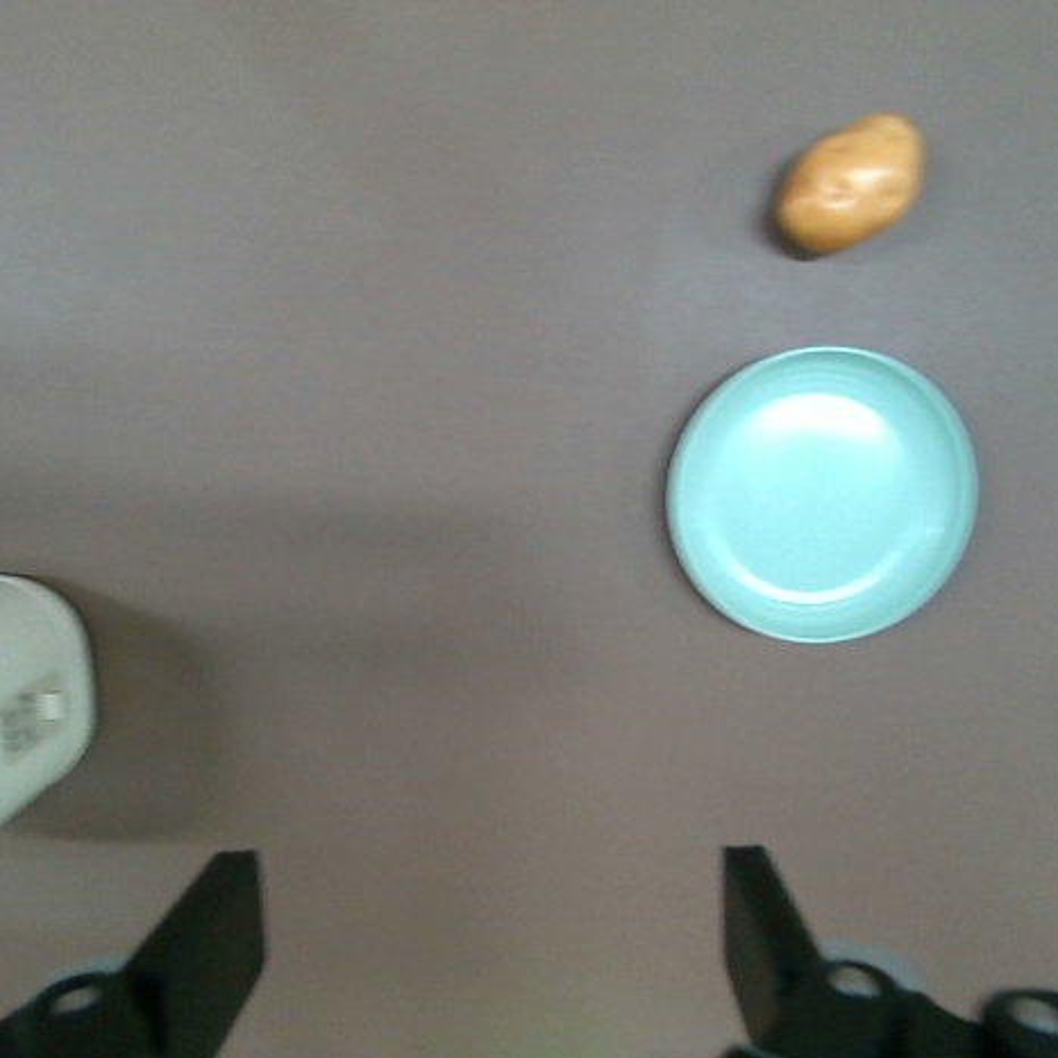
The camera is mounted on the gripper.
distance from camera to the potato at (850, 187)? 515 millimeters
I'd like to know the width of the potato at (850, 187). 90 millimeters
